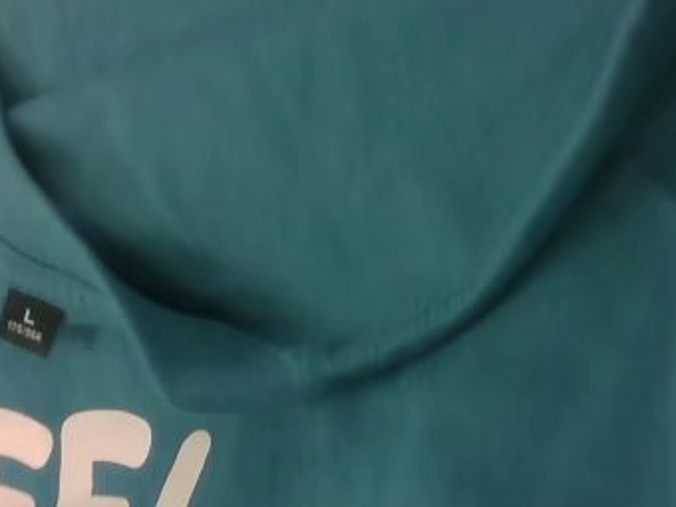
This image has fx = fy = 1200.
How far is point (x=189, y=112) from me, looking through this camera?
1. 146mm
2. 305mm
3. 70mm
2
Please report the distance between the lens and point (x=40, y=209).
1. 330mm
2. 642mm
1
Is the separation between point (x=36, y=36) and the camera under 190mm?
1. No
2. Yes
1
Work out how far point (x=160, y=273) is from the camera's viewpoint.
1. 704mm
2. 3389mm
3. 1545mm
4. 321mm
4
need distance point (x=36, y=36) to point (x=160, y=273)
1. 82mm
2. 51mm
1
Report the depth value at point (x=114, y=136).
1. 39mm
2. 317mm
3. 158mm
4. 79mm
2
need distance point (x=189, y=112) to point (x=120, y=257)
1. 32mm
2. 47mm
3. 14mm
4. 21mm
2
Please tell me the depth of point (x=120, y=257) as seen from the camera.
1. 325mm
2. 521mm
1
